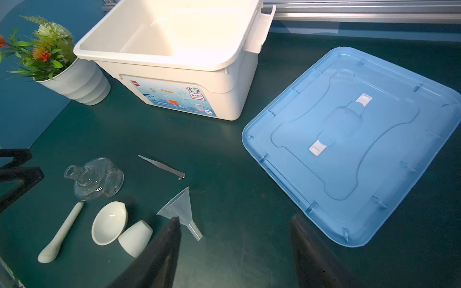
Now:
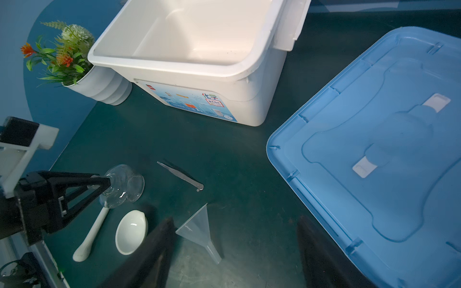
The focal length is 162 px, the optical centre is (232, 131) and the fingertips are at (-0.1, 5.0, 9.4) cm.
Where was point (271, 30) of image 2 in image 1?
[243, 35]
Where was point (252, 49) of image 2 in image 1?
[229, 47]
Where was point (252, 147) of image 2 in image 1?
[229, 138]
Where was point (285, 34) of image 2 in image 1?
[254, 41]
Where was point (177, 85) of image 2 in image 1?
[163, 78]
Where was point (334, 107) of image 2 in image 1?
[295, 104]
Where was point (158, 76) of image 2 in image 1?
[145, 70]
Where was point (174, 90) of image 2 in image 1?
[159, 85]
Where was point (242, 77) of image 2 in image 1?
[222, 67]
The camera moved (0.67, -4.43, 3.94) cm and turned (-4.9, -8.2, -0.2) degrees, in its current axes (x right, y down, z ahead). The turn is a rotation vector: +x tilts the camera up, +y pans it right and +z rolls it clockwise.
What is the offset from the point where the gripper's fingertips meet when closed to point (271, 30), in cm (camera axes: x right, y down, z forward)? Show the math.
Same point in image 1: (243, 35)
Lens distortion: small, but non-square pixels can throw off triangulation
Depth by eye ≈ 16.3 cm
Right of the camera ≈ 4.0 cm
Down from the camera ≈ -9.5 cm
Offset = (right, down, depth) - fingertips = (4.0, -9.5, 16.3) - (-0.1, 5.0, 9.4) = (4.1, -14.5, 6.9) cm
If I closed now, would that point be between the fingertips? no
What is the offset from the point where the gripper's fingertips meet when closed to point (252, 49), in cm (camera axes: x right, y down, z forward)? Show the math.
Same point in image 1: (229, 47)
Lens distortion: small, but non-square pixels can throw off triangulation
Depth by eye ≈ 16.2 cm
Right of the camera ≈ 2.0 cm
Down from the camera ≈ -7.7 cm
Offset = (right, down, depth) - fingertips = (2.0, -7.7, 16.2) - (-0.1, 5.0, 9.4) = (2.1, -12.7, 6.8) cm
If I closed now, would that point be between the fingertips? no
